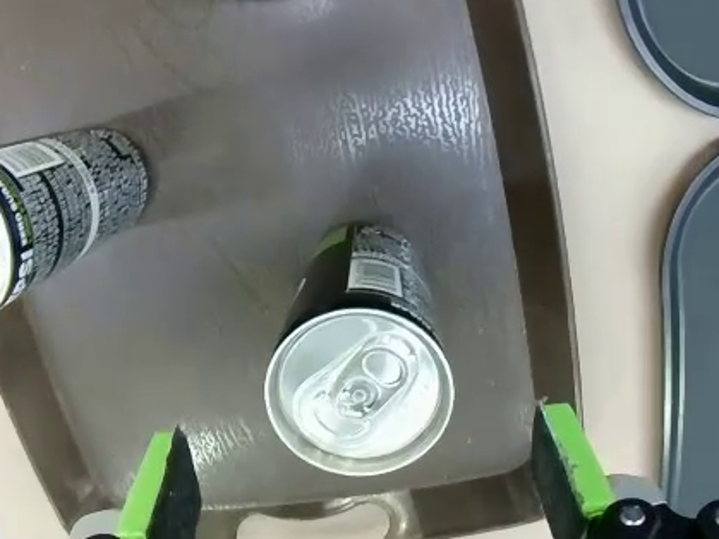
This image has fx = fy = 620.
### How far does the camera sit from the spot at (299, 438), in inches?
Looks like 6.7 in.

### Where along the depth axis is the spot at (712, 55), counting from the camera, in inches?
Somewhere near 9.5 in.

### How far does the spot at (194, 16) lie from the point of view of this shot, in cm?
25.0 cm from the camera.

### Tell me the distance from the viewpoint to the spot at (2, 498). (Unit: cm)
Approximately 34.6 cm.

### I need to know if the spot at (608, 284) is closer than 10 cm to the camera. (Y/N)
N.

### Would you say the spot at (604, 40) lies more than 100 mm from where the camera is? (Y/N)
Y.

